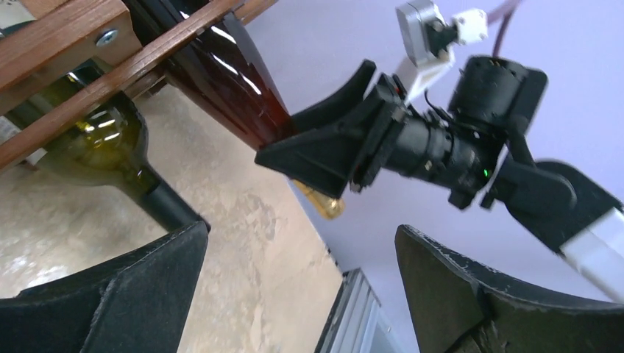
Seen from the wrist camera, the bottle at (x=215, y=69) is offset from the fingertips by 6.6 cm to the left.
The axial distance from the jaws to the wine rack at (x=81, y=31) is 7.4 cm.
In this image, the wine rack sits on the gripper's left.
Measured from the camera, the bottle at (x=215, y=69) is 23.0 cm away.
